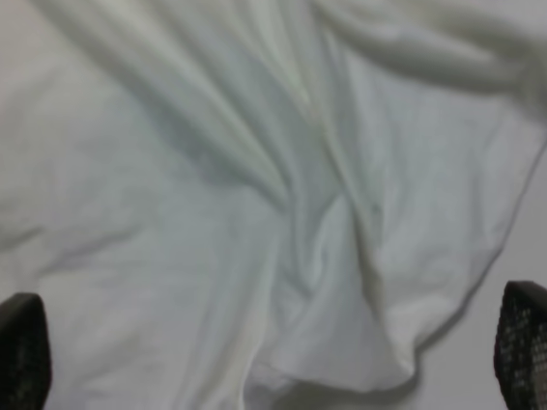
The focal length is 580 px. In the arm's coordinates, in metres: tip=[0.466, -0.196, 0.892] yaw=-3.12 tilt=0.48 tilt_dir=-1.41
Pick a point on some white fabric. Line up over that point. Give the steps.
White fabric: pixel (249, 159)
Spot straight below the gripper: (286, 273)
Error right in the image ≈ -0.017 m
Error up in the image ≈ 0.054 m
Image right, in the arm's axes = (cos(yaw), sin(yaw)) = (cos(-3.12), sin(-3.12)) = (-1.000, -0.022)
Image up, in the arm's axes = (-sin(yaw), cos(yaw)) = (0.022, -1.000)
Move = error right · image right + error up · image up = -0.017 · (-1.000, -0.022) + 0.054 · (0.022, -1.000) = (0.018, -0.054) m
Goal = tip + move = (0.466, -0.196) + (0.018, -0.054) = (0.484, -0.250) m
Length of the move = √(0.018² + (-0.054)²) = 0.057 m
Lined up before moving (within 0.02 m)? 0.057 ≥ 0.02, so no
